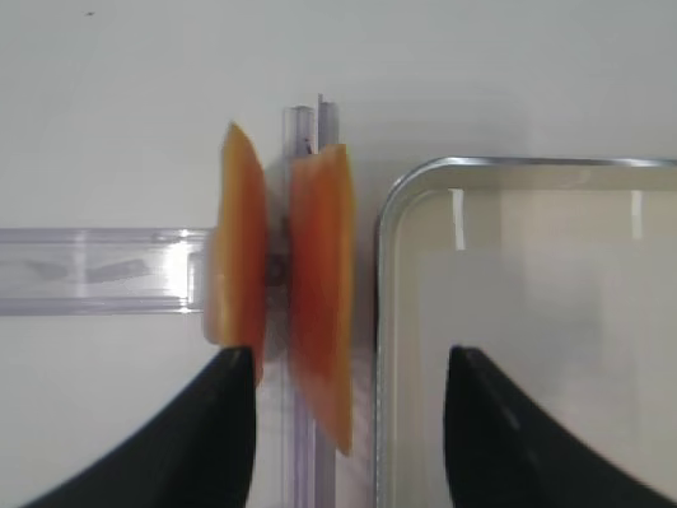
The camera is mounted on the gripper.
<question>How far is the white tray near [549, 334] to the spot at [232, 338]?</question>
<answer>about 155 mm</answer>
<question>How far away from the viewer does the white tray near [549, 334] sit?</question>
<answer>about 263 mm</answer>
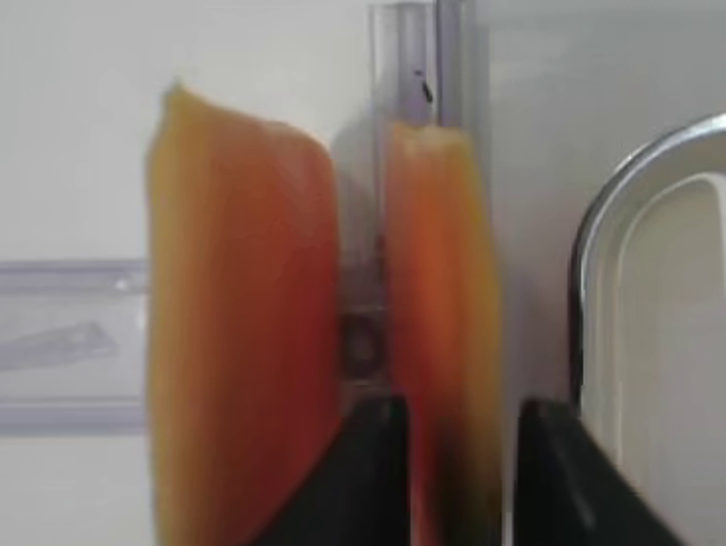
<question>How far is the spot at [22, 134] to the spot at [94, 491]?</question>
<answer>about 72 mm</answer>
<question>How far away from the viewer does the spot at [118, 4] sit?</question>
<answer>about 191 mm</answer>
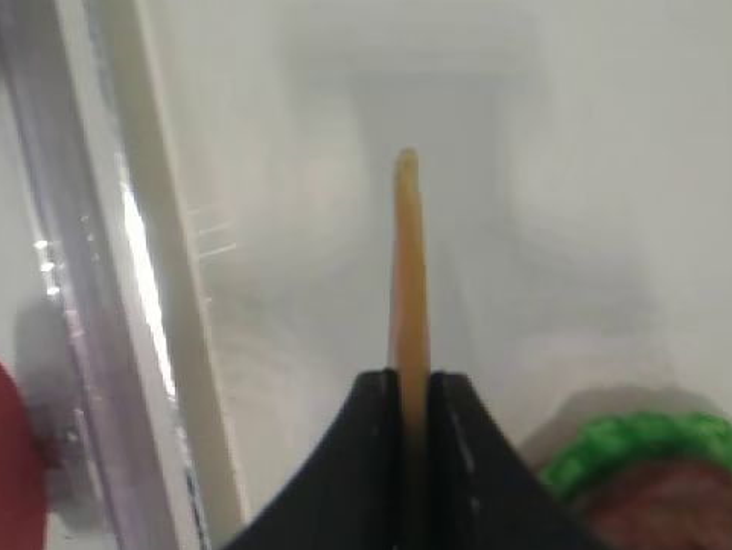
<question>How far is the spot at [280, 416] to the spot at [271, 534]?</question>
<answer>about 177 mm</answer>
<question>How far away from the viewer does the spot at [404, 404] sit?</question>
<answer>about 106 mm</answer>
